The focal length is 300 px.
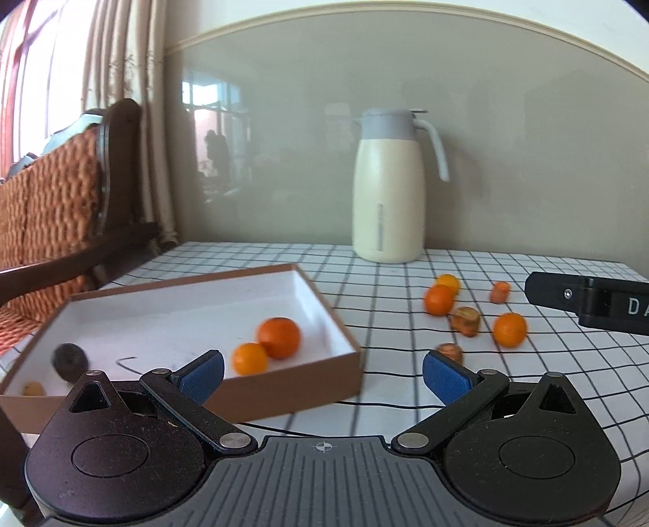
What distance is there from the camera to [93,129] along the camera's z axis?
0.524 m

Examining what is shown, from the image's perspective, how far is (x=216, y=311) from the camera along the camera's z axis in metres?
0.364

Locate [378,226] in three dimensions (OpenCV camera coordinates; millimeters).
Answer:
(91, -91, 499)

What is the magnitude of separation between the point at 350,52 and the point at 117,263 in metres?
0.699

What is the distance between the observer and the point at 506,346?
27.2 centimetres

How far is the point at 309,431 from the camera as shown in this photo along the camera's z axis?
200 millimetres

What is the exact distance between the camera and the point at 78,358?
222mm

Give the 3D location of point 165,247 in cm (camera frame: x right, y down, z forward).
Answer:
(-42.4, -9.0, 72.9)

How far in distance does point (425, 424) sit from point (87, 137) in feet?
2.849

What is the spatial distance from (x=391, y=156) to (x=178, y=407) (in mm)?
481

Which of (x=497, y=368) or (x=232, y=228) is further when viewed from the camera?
(x=232, y=228)

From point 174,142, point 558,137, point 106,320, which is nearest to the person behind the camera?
point 106,320

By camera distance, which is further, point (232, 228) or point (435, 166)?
point (232, 228)

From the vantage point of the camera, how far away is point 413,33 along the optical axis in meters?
0.470

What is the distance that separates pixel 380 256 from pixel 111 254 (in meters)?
0.555

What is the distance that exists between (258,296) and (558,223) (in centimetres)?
66.7

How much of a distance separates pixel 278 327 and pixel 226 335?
8.2cm

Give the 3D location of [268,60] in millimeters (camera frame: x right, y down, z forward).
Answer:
(-127, -505, 553)

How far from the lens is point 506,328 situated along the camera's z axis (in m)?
0.268

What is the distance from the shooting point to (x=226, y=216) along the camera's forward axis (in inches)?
28.00

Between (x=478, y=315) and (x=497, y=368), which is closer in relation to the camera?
(x=497, y=368)

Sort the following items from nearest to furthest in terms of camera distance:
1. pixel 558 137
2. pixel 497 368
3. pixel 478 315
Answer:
pixel 497 368, pixel 478 315, pixel 558 137

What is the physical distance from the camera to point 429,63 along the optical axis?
0.490 meters
